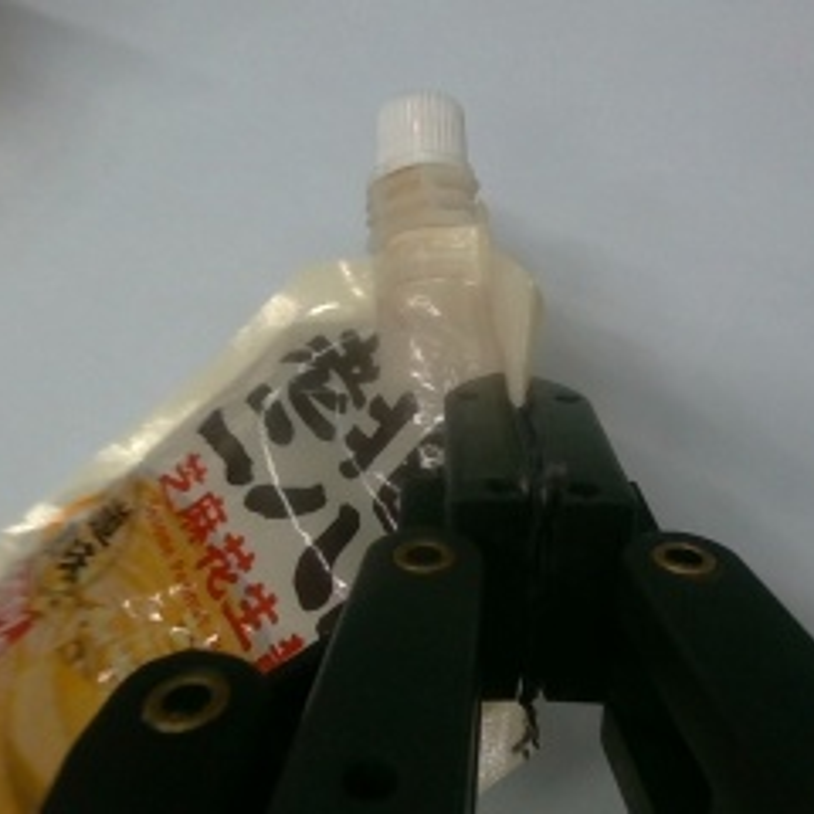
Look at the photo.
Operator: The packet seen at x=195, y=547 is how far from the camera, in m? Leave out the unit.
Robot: 0.105
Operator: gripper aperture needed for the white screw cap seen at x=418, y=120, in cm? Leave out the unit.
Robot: 1.5
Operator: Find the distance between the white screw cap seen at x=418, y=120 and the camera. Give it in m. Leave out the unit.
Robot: 0.128
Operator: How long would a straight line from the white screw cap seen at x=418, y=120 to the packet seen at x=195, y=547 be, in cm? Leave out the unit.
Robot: 8.0
